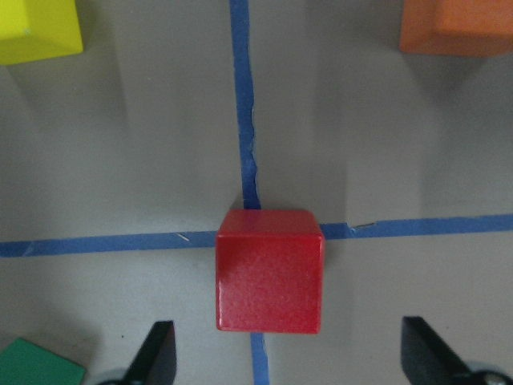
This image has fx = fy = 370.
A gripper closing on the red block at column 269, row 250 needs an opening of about 5 centimeters.
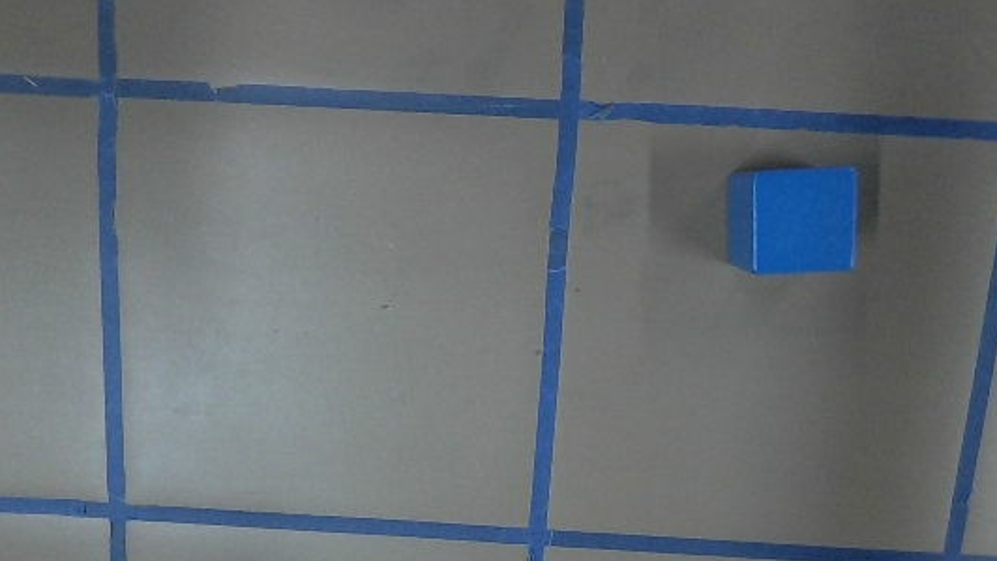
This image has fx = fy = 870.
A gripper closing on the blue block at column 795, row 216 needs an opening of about 6 centimeters.
